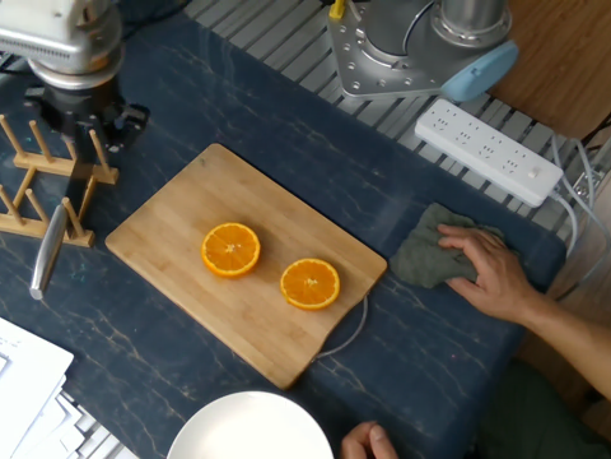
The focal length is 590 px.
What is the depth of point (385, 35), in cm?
96.5
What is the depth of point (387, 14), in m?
0.931
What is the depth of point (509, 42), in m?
0.847
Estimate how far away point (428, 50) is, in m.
0.887
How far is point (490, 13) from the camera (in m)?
0.779
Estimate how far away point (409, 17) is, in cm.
90.4
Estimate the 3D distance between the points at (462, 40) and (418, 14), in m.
0.106
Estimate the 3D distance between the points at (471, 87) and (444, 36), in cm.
9.1
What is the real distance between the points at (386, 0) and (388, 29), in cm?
4.7
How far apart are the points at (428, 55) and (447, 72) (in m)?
0.042
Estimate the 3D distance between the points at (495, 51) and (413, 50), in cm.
13.2
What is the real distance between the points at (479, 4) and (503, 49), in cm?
9.6
